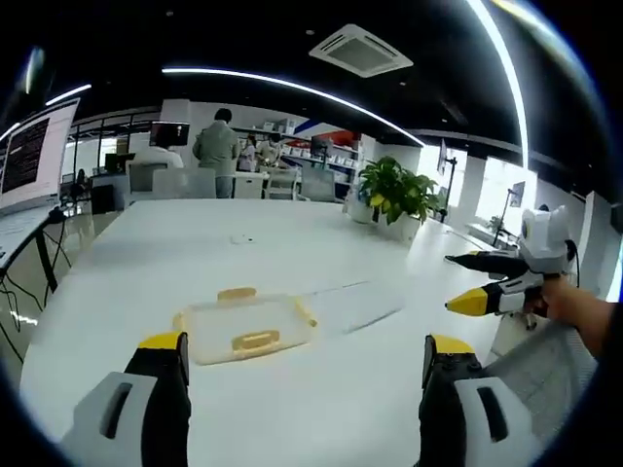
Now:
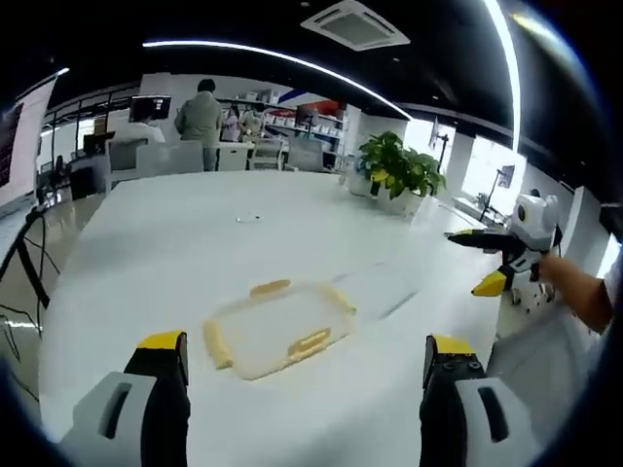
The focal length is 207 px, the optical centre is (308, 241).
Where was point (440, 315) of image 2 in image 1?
[419, 334]
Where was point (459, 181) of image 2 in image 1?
[474, 206]
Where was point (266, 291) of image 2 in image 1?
[235, 296]
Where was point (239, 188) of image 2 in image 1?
[243, 213]
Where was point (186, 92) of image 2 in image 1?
[204, 121]
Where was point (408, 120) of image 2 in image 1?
[421, 146]
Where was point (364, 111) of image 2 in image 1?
[379, 140]
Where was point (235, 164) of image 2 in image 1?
[249, 194]
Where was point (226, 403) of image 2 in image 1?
hidden
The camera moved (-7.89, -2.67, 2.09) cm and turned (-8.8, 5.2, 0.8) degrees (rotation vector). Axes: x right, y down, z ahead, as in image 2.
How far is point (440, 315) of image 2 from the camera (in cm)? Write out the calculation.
Same point in image 1: (419, 334)
Lens distortion: too large to triangulate
Depth ≈ 30.1 cm
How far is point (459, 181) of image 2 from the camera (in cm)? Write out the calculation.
Same point in image 1: (474, 206)
Lens distortion: too large to triangulate
Depth ≈ 423.1 cm
